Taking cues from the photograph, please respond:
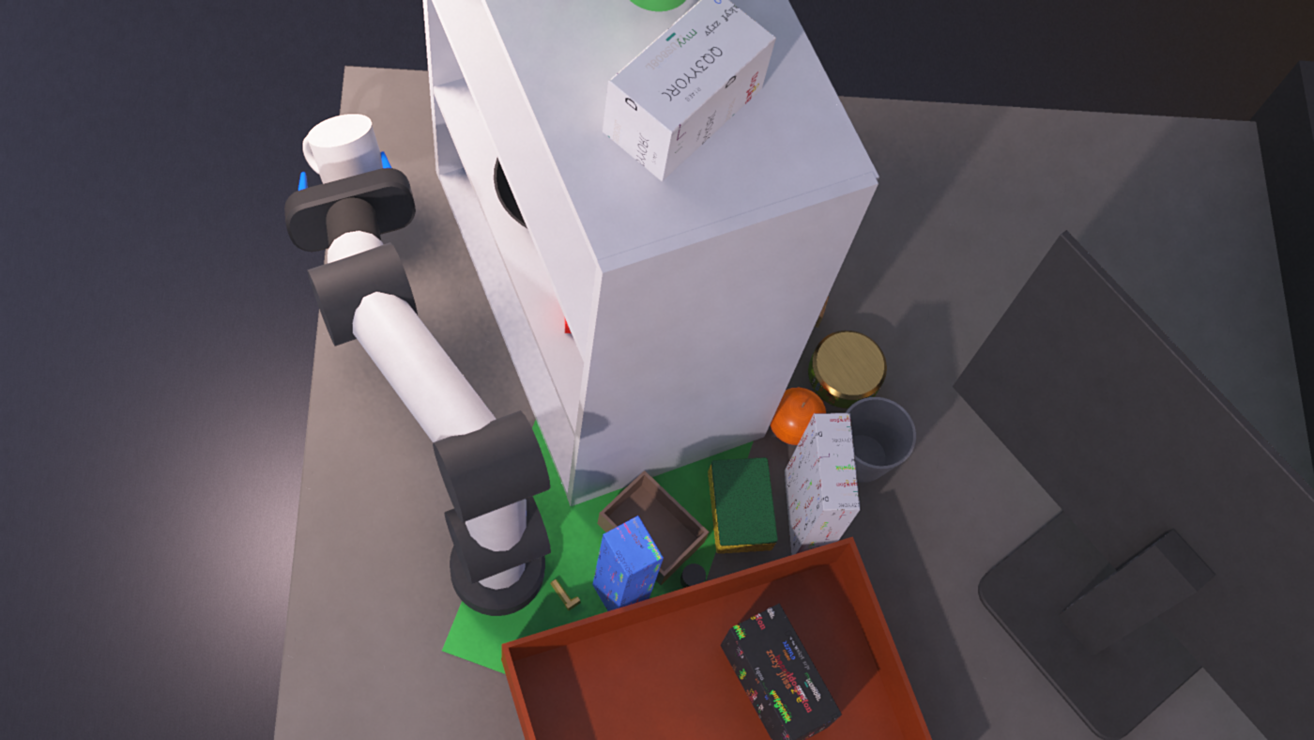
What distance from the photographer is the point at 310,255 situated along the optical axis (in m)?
2.44

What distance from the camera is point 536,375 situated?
67.62 inches

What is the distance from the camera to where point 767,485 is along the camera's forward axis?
166.7 centimetres

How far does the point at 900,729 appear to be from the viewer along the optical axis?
160.9cm

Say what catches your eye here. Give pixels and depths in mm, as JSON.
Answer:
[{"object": "can", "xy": [847, 368], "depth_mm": 1731}]

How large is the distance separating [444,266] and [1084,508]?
75.5 centimetres

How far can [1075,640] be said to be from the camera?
65.31 inches

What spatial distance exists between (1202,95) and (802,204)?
5.844 ft

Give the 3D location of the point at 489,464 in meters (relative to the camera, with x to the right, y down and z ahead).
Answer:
(-0.144, 0.081, 1.331)

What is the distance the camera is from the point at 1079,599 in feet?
5.27

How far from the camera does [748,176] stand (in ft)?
3.93

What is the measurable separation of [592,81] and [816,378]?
0.61 metres

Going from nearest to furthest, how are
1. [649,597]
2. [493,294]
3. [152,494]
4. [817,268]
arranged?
[817,268] → [649,597] → [493,294] → [152,494]

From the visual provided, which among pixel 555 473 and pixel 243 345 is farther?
pixel 243 345

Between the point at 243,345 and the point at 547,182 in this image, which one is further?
the point at 243,345

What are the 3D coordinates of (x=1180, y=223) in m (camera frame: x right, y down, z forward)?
(0.640, -0.178, 1.888)

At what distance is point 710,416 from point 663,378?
0.568 ft

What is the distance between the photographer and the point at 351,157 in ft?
5.40
